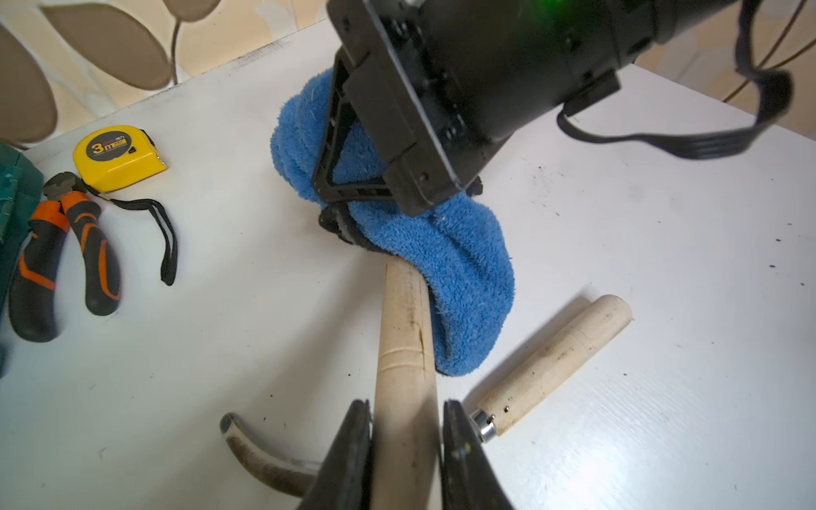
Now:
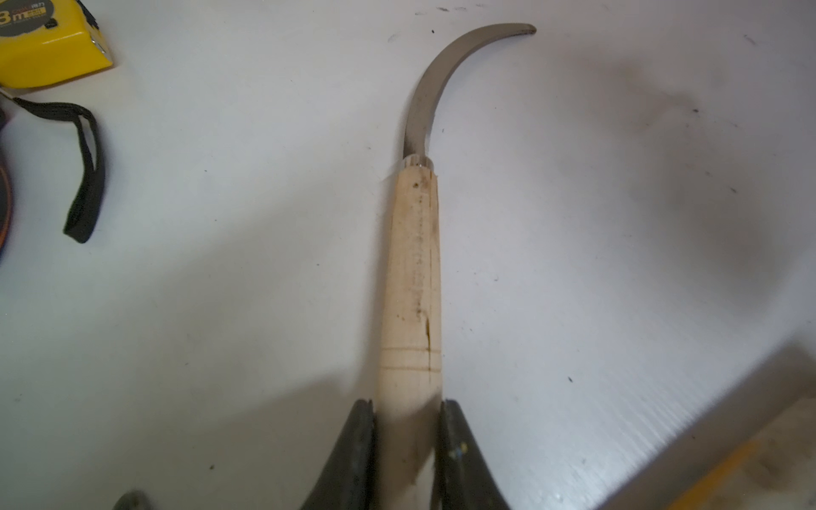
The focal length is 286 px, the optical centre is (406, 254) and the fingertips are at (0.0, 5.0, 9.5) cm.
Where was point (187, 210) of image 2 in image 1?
[233, 258]
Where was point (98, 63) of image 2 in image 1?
[157, 169]
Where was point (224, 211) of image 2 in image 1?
[257, 256]
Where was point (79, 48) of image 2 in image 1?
[148, 163]
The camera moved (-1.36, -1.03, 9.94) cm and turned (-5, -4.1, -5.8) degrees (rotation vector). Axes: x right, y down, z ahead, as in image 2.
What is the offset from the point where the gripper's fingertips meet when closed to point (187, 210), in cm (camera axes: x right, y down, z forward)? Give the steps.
In image 1: (233, 258)
Lens distortion: small
Corrected for the turn = (233, 258) rotated by (5, 4.1, 5.8) degrees = (261, 217)
Shift in x = 261 - 187 = 74 px
Pixels from centre = 261 - 406 = -145 px
Depth = (focal length * move right - pixels from centre * move ahead) / shift = (286 * (-1.36) - (-145) * 9.94) / 74 = (-388.96 - (-1441.3)) / 74 = 1052.34 / 74 = 14.2 cm
Right of the camera: about -10.9 cm
Down from the camera: about -2.0 cm
Offset = (right, down, depth) - fingertips = (-10.9, -2.0, 14.2) - (0.0, 5.0, 9.5) = (-10.9, -7.0, 4.7) cm
If I closed now, would that point be between the fingertips? no
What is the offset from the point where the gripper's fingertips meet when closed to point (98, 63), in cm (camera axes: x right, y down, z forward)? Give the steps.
In image 1: (157, 169)
Lens distortion: small
Corrected for the turn = (157, 169) rotated by (5, 4.1, 5.8) degrees = (194, 123)
Shift in x = 194 - 98 = 96 px
Pixels from centre = 194 - 406 = -212 px
Depth = (focal length * move right - pixels from centre * move ahead) / shift = (286 * (-1.36) - (-212) * 9.94) / 96 = (-388.96 - (-2107.28)) / 96 = 1718.32 / 96 = 17.9 cm
Right of the camera: about -19.4 cm
Down from the camera: about -11.2 cm
Offset = (right, down, depth) - fingertips = (-19.4, -11.2, 17.9) - (0.0, 5.0, 9.5) = (-19.4, -16.2, 8.4) cm
If I closed now, would that point be between the fingertips? no
